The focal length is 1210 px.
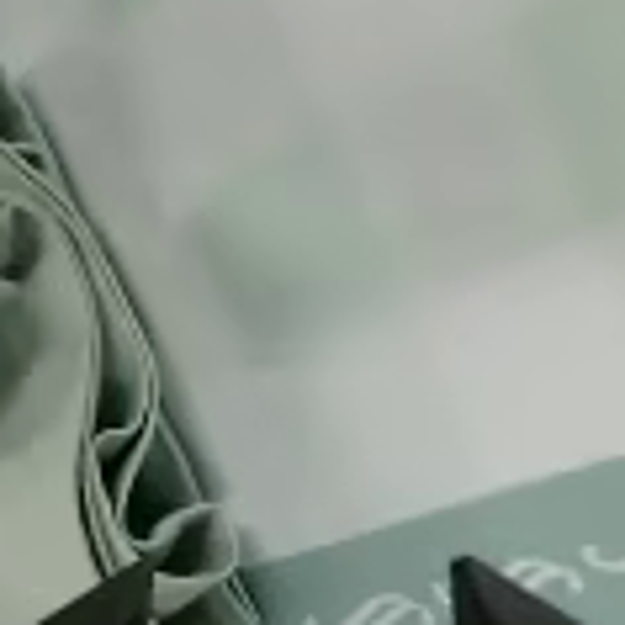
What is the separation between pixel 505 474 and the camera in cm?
24.1

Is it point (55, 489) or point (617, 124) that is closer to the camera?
point (617, 124)

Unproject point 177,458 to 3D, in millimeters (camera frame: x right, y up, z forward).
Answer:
(-32, -34, 285)

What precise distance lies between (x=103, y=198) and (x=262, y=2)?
2.49 inches

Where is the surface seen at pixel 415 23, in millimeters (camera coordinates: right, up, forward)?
(19, 53, 226)

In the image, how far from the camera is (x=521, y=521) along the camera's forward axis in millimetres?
243

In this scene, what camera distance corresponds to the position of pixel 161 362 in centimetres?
28.3

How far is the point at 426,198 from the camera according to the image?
0.235 m

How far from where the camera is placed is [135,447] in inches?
11.43

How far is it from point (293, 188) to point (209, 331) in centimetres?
4.2

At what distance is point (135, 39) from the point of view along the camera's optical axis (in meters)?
0.261

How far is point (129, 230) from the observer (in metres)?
0.277

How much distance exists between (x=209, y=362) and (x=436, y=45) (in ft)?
0.299

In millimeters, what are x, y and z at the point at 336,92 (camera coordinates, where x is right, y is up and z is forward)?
(5, 43, 239)

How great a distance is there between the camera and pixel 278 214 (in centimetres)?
25.4

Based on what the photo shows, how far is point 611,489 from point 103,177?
13.1cm

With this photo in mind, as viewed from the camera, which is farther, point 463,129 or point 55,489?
point 55,489

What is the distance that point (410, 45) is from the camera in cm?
22.8

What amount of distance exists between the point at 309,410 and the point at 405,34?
8.3 centimetres

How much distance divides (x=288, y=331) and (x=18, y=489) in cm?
10.5
